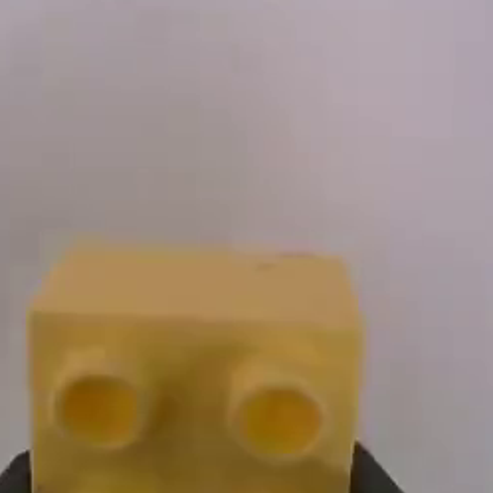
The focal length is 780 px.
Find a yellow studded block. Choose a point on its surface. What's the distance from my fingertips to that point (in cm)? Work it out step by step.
Where the fingertips would meet: at (189, 488), depth ≈ 9.5 cm
Yellow studded block: at (197, 373), depth ≈ 7.6 cm
Forward = object depth - fingertip depth = 7.6 - 9.5 = -1.9 cm
Right of the fingertips ≈ 0.1 cm
Down from the fingertips ≈ -1.8 cm
Straight-line distance = sqrt(forward^2 + right^2 + down^2) = sqrt((-1.9)^2 + 0.1^2 + (-1.8)^2) = 2.6 cm
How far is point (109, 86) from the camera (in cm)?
14.2
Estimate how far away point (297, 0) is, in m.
0.139
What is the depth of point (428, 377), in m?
0.147
